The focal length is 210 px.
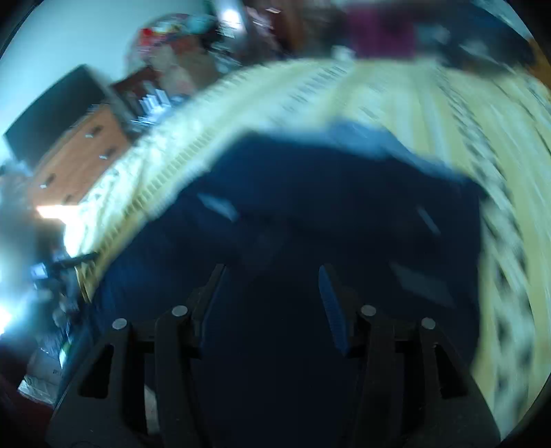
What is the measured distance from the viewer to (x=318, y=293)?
7.96 inches

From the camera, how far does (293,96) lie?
57.6 centimetres

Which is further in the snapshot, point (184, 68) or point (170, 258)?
point (184, 68)

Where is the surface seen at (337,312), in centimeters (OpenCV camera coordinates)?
(2.6, 3.7, 7.7)

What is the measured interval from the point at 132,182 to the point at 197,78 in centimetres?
143.0

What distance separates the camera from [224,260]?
10.16 inches

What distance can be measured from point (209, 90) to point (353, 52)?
1.035 meters

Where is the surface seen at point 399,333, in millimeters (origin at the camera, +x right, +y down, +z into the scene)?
(48, 43, 61)

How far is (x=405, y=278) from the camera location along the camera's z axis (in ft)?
0.575

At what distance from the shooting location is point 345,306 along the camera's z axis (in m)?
0.077

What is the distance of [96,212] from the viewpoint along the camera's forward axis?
1.501ft

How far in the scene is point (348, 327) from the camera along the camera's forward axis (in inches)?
2.62

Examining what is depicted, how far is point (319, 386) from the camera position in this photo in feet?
0.460

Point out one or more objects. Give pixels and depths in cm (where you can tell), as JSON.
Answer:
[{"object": "navy garment", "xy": [310, 193], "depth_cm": 29.8}, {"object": "wooden dresser", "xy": [79, 155]}, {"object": "dark screen", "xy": [52, 107]}]

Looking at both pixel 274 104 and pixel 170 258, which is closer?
pixel 170 258

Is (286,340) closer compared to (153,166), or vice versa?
(286,340)

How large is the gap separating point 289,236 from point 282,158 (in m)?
0.172

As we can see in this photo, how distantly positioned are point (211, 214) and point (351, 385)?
290 mm
